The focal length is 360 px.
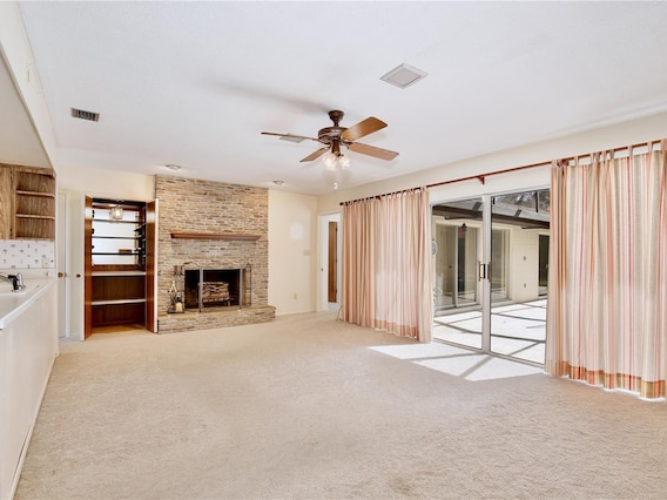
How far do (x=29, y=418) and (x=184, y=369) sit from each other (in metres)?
1.55

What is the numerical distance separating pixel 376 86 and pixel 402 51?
48 cm

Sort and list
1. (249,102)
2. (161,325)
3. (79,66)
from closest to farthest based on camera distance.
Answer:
(79,66)
(249,102)
(161,325)

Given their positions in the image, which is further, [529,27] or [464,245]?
[464,245]

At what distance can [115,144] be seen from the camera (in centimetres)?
436

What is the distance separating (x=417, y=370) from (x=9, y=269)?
15.9ft

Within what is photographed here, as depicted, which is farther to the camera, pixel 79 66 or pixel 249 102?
pixel 249 102

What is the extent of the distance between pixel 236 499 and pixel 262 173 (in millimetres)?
4714

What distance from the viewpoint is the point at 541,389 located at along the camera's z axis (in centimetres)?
334

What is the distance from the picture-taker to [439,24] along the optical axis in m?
2.05

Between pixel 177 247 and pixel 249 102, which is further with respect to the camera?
pixel 177 247

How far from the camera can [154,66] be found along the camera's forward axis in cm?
256

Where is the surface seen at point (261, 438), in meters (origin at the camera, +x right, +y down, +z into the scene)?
(-0.48, 1.26, 2.44)

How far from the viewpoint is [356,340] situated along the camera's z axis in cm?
520

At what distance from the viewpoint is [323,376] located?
3676 millimetres

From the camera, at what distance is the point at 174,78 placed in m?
2.72

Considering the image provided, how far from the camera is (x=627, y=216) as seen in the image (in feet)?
10.6

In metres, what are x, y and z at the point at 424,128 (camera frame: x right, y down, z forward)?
(0.93, -1.23, 3.68)

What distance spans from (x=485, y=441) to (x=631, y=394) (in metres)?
1.81

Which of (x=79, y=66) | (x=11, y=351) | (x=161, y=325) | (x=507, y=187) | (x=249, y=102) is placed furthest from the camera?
(x=161, y=325)

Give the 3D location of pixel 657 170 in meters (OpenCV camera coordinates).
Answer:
(2.77, -0.68, 3.07)

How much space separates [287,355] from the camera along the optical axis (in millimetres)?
4438

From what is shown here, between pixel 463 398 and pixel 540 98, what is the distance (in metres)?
2.60
